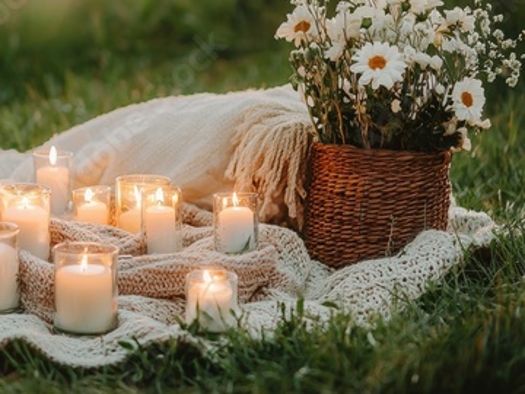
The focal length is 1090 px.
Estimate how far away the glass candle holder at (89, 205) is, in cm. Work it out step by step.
Endpoints: (72, 204), (111, 204)
Actual size ~ 9.4 cm
Size in pixels = 111 - 72 = 39 px
Depth = focal length * actual size / size in pixels = 1090 * 9.4 / 39 = 262.7 cm
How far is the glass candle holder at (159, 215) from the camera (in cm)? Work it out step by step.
Endpoints: (160, 185), (161, 253)
Actual size ~ 15.2 cm
Size in pixels = sqrt((161 - 160)**2 + (253 - 185)**2) = 68 px
Depth = focal length * actual size / size in pixels = 1090 * 15.2 / 68 = 243.6 cm
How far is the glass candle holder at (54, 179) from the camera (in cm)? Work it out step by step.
Endpoints: (53, 145), (53, 214)
Actual size ~ 17.9 cm
Size in pixels = 214 - 145 = 69 px
Depth = focal length * actual size / size in pixels = 1090 * 17.9 / 69 = 282.8 cm
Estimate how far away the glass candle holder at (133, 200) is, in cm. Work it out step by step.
Endpoints: (136, 174), (136, 233)
Actual size ~ 14.2 cm
Size in pixels = 233 - 174 = 59 px
Depth = focal length * actual size / size in pixels = 1090 * 14.2 / 59 = 262.3 cm
